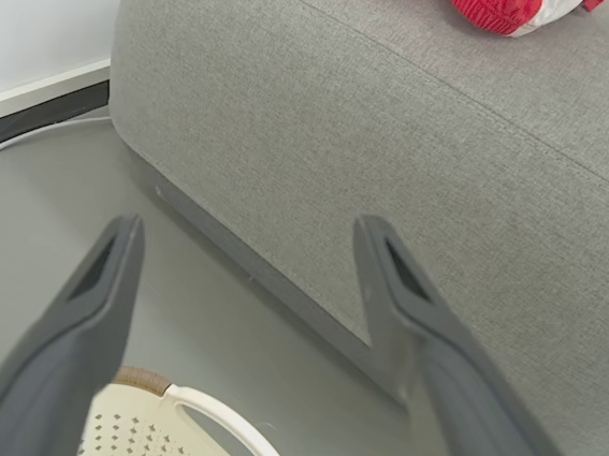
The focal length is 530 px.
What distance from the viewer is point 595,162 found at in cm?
30.8

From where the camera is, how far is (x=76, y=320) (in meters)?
0.08

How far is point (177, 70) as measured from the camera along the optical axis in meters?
0.40

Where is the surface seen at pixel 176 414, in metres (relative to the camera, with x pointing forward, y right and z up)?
(0.307, -0.075, -0.111)

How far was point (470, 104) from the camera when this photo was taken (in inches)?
12.73

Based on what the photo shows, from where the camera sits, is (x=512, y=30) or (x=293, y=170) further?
(x=293, y=170)

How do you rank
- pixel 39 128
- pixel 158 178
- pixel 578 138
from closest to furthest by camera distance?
pixel 578 138 → pixel 158 178 → pixel 39 128

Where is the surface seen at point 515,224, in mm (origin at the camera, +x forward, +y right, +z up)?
(319, 119, 2)

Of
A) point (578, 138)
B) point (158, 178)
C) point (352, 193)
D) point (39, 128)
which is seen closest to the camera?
point (578, 138)

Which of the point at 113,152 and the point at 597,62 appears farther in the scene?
the point at 113,152

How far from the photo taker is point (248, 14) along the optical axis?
361 millimetres

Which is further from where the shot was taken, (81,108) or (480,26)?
(81,108)

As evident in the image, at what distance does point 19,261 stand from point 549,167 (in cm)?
43.4

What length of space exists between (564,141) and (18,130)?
52.4cm

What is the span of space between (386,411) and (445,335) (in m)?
0.43

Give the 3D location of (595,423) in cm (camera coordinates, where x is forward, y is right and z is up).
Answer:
(34.4, 17.4, -11.8)

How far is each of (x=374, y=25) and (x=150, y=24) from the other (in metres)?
0.18

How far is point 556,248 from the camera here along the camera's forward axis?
313mm

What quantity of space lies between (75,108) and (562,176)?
522 mm

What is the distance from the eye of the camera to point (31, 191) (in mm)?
518

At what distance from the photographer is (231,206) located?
43.5cm

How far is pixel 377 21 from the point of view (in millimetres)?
343

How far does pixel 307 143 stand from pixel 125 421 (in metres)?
0.22
